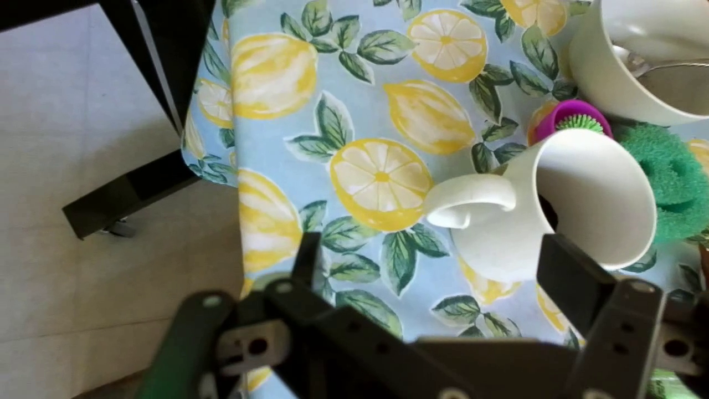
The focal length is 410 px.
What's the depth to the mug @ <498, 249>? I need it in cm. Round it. 26 cm from the camera.
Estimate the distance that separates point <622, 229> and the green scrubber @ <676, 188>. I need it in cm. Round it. My estimate is 12 cm.
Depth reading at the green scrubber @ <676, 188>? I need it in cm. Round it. 33 cm.
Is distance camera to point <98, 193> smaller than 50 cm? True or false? false
